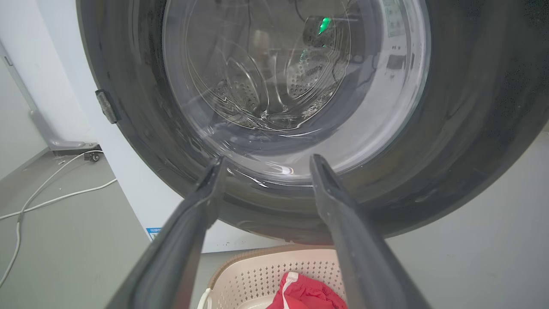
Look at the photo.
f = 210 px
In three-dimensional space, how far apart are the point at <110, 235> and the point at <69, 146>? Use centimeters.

61.2 centimeters

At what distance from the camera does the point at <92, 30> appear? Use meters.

0.239 meters

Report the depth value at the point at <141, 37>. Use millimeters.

266 millimeters

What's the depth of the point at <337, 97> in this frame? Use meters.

0.391 meters

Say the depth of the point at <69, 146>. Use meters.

0.955 meters

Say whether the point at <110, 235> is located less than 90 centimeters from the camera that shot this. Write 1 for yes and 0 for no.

1

